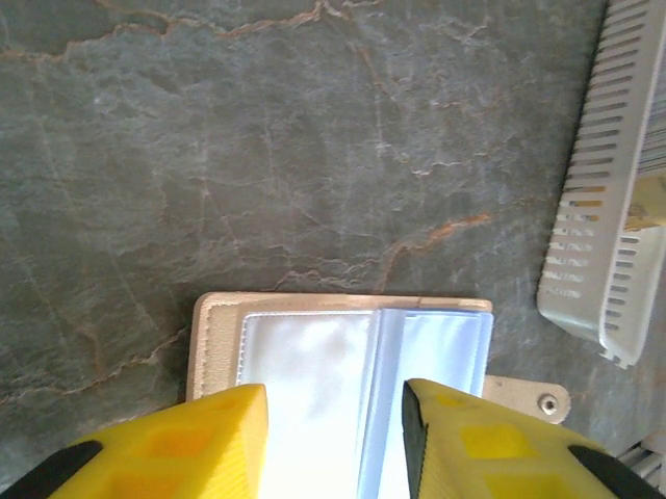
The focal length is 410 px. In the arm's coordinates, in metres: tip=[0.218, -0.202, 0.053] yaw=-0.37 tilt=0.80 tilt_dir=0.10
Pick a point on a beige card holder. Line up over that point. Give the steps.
Beige card holder: pixel (221, 312)
Where the gripper would land: (247, 356)
Error right in the image ≈ -0.008 m
Error up in the image ≈ 0.014 m
Image right, in the arm's axes = (cos(yaw), sin(yaw)) = (cos(-0.37), sin(-0.37)) = (0.932, -0.362)
Image up, in the arm's axes = (-sin(yaw), cos(yaw)) = (0.362, 0.932)
Move = error right * image right + error up * image up = -0.008 * (0.932, -0.362) + 0.014 * (0.362, 0.932) = (-0.002, 0.016) m
Target = tip + move = (0.218, -0.202) + (-0.002, 0.016) = (0.216, -0.186) m
Distance to move = sqrt((-0.002)^2 + 0.016^2) = 0.016 m
Lined up to begin with (within 0.02 m)? 0.016 < 0.02, so yes
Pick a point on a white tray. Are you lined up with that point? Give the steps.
White tray: pixel (599, 278)
Where the gripper would land: (247, 356)
Error right in the image ≈ 0.204 m
Error up in the image ≈ 0.000 m
Image right, in the arm's axes = (cos(yaw), sin(yaw)) = (cos(-0.37), sin(-0.37)) = (0.932, -0.362)
Image up, in the arm's axes = (-sin(yaw), cos(yaw)) = (0.362, 0.932)
Move = error right * image right + error up * image up = 0.204 * (0.932, -0.362) + 0.000 * (0.362, 0.932) = (0.190, -0.074) m
Target = tip + move = (0.218, -0.202) + (0.190, -0.074) = (0.408, -0.276) m
Distance to move = sqrt(0.190^2 + (-0.074)^2) = 0.204 m
Lined up (within 0.02 m)? 0.204 >= 0.02, so no
